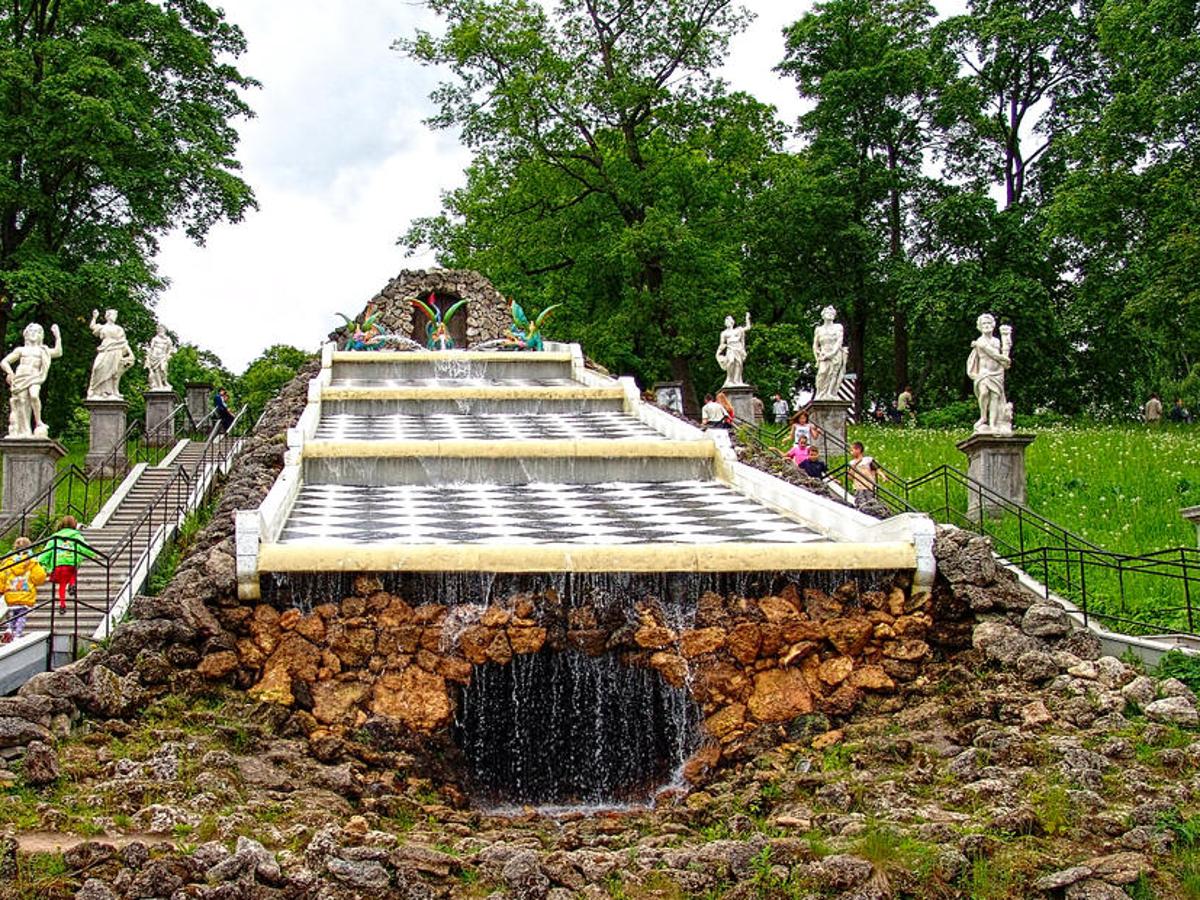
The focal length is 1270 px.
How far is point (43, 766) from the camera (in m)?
8.41
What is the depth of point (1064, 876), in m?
7.02
